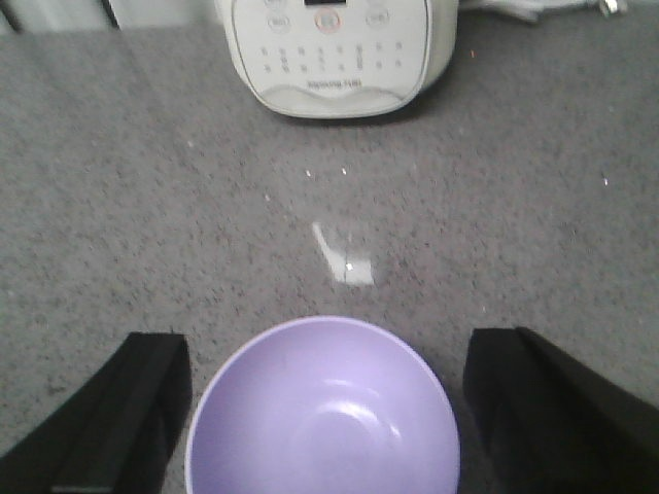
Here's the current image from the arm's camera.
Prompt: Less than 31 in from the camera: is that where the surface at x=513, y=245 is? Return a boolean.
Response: true

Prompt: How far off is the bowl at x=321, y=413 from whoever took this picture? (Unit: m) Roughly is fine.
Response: It's roughly 0.30 m from the lens.

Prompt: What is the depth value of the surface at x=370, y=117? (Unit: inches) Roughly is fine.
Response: 18 in.

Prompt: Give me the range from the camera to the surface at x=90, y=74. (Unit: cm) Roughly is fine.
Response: I'd say 53 cm.

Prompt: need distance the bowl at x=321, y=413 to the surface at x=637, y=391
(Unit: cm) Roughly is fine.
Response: Just about 19 cm.

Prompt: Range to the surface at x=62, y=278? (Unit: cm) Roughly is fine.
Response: That's 39 cm.

